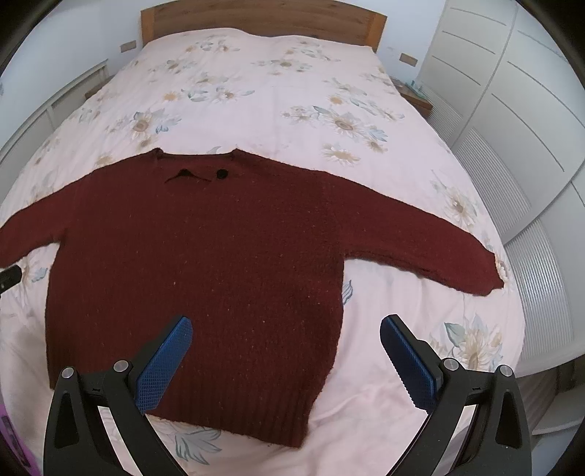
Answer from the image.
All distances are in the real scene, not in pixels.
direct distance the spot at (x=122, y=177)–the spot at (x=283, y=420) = 0.494 m
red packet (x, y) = Not found
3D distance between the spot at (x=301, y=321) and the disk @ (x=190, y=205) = Not found
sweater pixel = (x=205, y=264)
